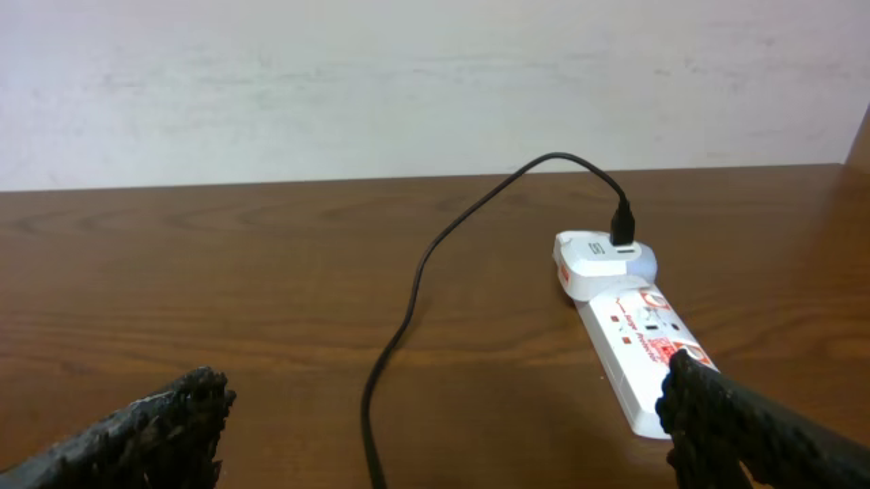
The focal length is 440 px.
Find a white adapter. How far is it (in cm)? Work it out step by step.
Location: (639, 332)
Edges: (594, 345), (670, 308)
Size in the image = sqrt((670 - 594)^2 + (345 - 308)^2) = 85 px
Actual size ≈ 6.4 cm
Depth = focal length * actual size / size in the image = 440 * 6.4 / 85 = 33.1 cm
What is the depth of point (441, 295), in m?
0.389
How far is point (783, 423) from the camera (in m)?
0.066
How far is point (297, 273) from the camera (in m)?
0.427
